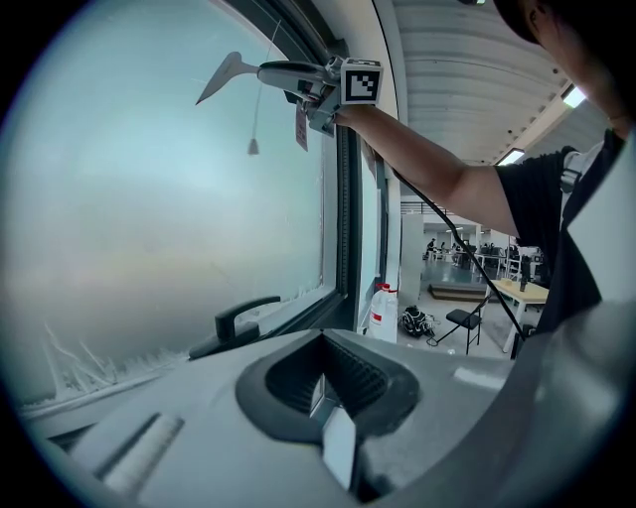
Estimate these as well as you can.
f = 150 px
Depth check: which is nearer the camera, the spot at pixel (320, 181) or the white bottle at (383, 307)?
spot at pixel (320, 181)

What depth would a depth sensor at the camera report for the spot at pixel (294, 151), in cm? Digits only.
35.3

Quick one: how much further out is the spot at pixel (327, 188) than the spot at pixel (208, 185), in cm? Digits only.
31.9

